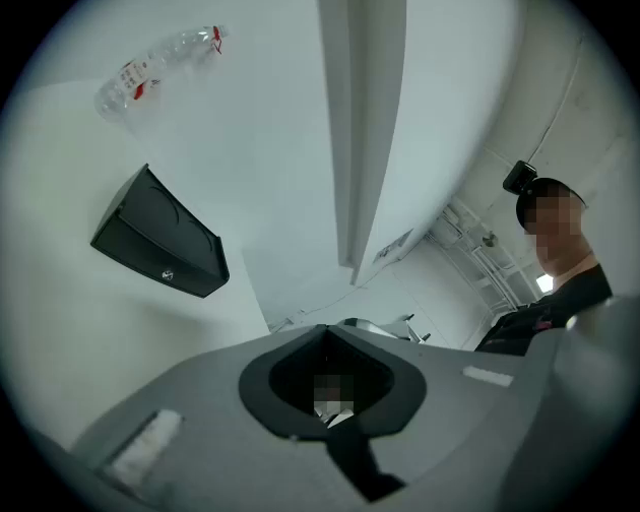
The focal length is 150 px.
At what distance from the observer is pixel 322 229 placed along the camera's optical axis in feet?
3.009

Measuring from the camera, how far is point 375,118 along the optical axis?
1.347ft

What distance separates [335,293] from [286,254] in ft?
3.998

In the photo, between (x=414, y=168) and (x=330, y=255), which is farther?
(x=330, y=255)

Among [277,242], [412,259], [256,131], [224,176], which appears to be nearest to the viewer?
[256,131]

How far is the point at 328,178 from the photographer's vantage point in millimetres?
633

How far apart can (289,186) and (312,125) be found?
0.241 meters

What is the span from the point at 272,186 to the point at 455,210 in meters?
2.090

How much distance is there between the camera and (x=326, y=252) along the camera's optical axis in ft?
3.882

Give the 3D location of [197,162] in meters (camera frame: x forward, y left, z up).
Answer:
(0.328, 0.351, 0.266)

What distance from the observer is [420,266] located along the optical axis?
2.011 m

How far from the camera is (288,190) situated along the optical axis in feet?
1.909

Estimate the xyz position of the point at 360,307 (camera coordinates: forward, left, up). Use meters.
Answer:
(1.930, -0.526, -0.679)

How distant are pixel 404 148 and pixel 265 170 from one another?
52.7cm

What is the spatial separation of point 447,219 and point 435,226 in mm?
238

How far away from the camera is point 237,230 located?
599mm

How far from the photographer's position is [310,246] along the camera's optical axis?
3.293 feet

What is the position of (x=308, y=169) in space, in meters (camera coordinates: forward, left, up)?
(0.549, 0.046, 0.340)

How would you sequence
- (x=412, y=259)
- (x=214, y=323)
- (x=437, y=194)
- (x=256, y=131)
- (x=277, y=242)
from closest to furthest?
(x=214, y=323) → (x=256, y=131) → (x=277, y=242) → (x=437, y=194) → (x=412, y=259)

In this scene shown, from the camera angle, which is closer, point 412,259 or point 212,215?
point 212,215

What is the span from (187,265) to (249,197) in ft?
1.291

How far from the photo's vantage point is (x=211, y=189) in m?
0.414

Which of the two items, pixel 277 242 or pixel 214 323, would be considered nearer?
pixel 214 323
